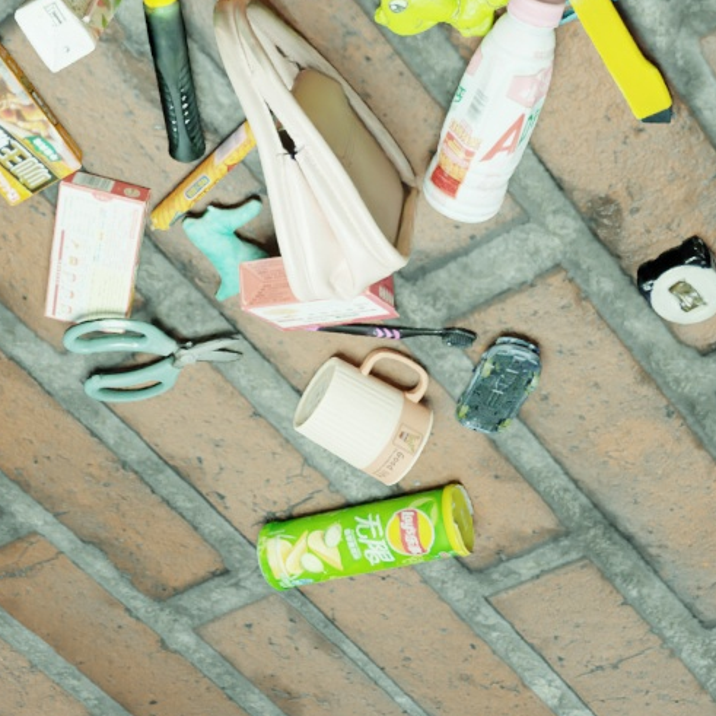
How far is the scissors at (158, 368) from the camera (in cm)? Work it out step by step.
Opposite edges: (64, 343), (245, 345)
Real size across the view ≈ 17.2 cm
Apparent size = √((245 - 64)² + (345 - 343)²) = 181 px
Focal length ≈ 1340 px
Distance = focal length × real size / apparent size = 1340 × 17.2 / 181 = 127.3 cm
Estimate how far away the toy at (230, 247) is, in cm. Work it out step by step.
Opposite edges: (186, 216), (229, 298)
Real size across the view ≈ 8.2 cm
Apparent size = √((229 - 186)² + (298 - 216)²) = 93 px
Distance = focal length × real size / apparent size = 1340 × 8.2 / 93 = 118.2 cm
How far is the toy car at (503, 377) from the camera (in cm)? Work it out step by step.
Opposite edges: (525, 338), (479, 431)
Real size across the view ≈ 9.7 cm
Apparent size = √((525 - 479)² + (431 - 338)²) = 104 px
Distance = focal length × real size / apparent size = 1340 × 9.7 / 104 = 125.0 cm
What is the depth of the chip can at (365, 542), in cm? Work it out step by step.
Opposite edges: (257, 556), (473, 516)
Real size across the view ≈ 22.2 cm
Apparent size = √((473 - 257)² + (556 - 516)²) = 220 px
Distance = focal length × real size / apparent size = 1340 × 22.2 / 220 = 135.2 cm
